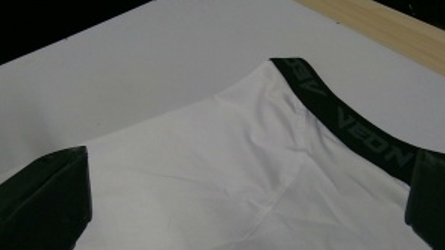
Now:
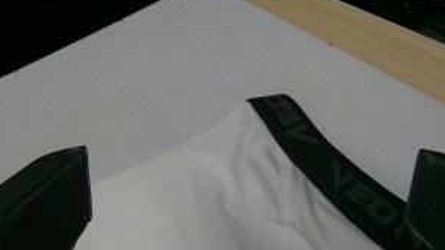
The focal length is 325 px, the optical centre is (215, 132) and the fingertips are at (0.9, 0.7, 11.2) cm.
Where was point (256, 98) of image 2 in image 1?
[277, 58]
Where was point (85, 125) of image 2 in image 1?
[128, 82]
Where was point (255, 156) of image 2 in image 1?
[275, 101]
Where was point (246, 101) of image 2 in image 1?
[268, 60]
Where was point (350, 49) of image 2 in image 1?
[355, 29]
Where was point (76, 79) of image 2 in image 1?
[117, 47]
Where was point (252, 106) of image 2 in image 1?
[273, 63]
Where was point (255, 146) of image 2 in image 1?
[275, 94]
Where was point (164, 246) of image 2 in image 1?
[201, 166]
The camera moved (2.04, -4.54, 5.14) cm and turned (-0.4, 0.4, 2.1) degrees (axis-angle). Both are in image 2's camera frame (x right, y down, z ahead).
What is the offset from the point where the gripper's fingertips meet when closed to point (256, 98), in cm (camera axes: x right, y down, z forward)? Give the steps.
Same point in image 1: (277, 58)
Lens distortion: small
With the camera's turn undone = (277, 58) rotated by (0.4, -0.4, -2.1) degrees = (272, 54)
Disparity in y = 54 - 98 = -44 px
Pixels from centre = 54 - 132 = -78 px
Depth = (focal length * move down - pixels from centre * move ahead) / disparity = (325 * (-4.54) - (-78) * 5.14) / (-44) = (-1475.5 - (-400.92)) / (-44) = -1074.58 / (-44) = 24.4 cm
Right of the camera = (x - centre x) * depth / focal length = (256 - 215) * 24.4 / 325 = 3.1 cm
Down from the camera = (y - centre y) * depth / focal length = (98 - 132) * 24.4 / 325 = -2.6 cm
Offset = (right, down, depth) - fingertips = (3.1, -2.6, 24.4) - (0.9, 0.7, 11.2) = (2.2, -3.3, 13.2) cm
Between the fingers? no
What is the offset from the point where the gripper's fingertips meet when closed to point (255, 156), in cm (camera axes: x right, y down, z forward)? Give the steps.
Same point in image 1: (275, 101)
Lens distortion: small
With the camera's turn undone = (275, 101) rotated by (0.4, -0.4, -2.1) degrees = (271, 97)
Disparity in y = 97 - 156 = -59 px
Pixels from centre = 97 - 132 = -35 px
Depth = (focal length * move down - pixels from centre * move ahead) / disparity = (325 * (-4.54) - (-35) * 5.14) / (-59) = (-1475.5 - (-179.9)) / (-59) = -1295.6 / (-59) = 22.0 cm
Right of the camera = (x - centre x) * depth / focal length = (255 - 215) * 22.0 / 325 = 2.7 cm
Down from the camera = (y - centre y) * depth / focal length = (156 - 132) * 22.0 / 325 = 1.6 cm
Offset = (right, down, depth) - fingertips = (2.7, 1.6, 22.0) - (0.9, 0.7, 11.2) = (1.8, 0.9, 10.8) cm
Between the fingers? no
